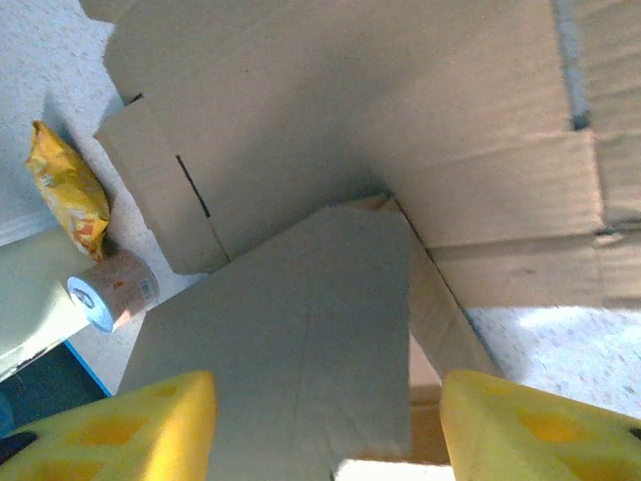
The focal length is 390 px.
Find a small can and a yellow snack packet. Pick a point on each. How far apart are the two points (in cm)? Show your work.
Small can: at (112, 291), depth ≈ 41.4 cm
Yellow snack packet: at (72, 192), depth ≈ 39.1 cm
Gap in the image plane ≈ 10.5 cm
Depth gap = 41.4 − 39.1 = 2.3 cm
Total distance = √(gap in the image plane² + depth gap²) = √(10.5² + 2.3²) = 10.7 cm
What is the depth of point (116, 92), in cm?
34.1
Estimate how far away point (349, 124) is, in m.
0.235
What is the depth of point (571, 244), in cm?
19.7
